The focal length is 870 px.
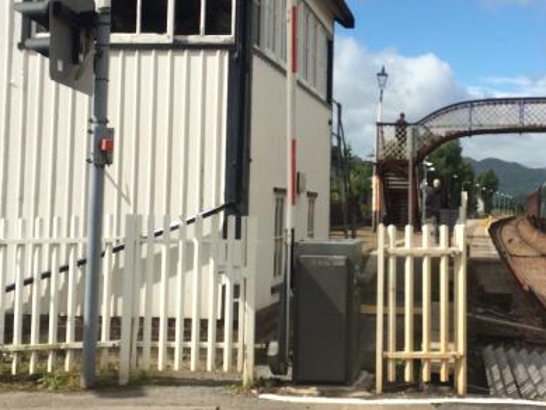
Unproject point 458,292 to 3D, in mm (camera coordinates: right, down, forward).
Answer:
(1567, 745, 7340)

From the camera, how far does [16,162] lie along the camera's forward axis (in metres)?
10.1

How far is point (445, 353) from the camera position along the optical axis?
24.3 ft

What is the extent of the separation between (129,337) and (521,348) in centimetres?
514

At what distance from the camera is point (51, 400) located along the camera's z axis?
7.15m

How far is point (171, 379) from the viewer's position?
7.64 m

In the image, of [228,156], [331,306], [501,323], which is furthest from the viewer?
[501,323]

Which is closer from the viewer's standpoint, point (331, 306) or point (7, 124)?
point (331, 306)

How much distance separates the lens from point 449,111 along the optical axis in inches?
1384

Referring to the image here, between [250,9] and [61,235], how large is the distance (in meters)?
3.29

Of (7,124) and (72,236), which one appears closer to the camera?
(72,236)

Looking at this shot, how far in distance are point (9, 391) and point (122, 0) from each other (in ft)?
14.9

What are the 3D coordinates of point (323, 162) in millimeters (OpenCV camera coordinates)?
(861, -728, 14840)

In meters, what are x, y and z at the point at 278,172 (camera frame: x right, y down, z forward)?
(0.08, -0.41, 10.97)

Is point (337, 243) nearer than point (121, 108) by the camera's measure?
Yes

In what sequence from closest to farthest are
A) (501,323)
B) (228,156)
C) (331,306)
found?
(331,306)
(228,156)
(501,323)

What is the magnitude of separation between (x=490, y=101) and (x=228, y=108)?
1065 inches

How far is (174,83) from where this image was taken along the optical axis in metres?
9.69

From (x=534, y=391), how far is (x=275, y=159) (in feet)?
14.2

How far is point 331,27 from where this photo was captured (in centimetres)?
1537

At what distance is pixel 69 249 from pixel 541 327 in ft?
24.3

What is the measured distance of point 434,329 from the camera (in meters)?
10.3

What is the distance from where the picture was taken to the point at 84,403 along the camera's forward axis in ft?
23.1
